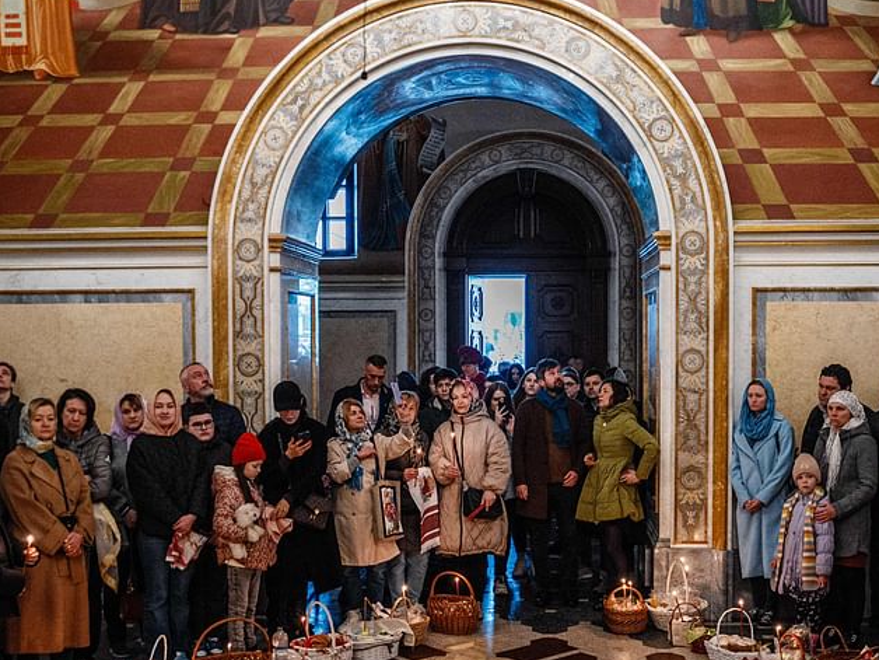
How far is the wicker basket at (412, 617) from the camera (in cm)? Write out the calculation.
Opposite edges: (400, 589), (422, 644)
Real size: about 39.8 cm
Size in pixels = sqrt((422 - 400)^2 + (644 - 589)^2) = 59 px
Focal length: about 1030 px
Depth = focal length * real size / size in pixels = 1030 * 39.8 / 59 = 694.8 cm
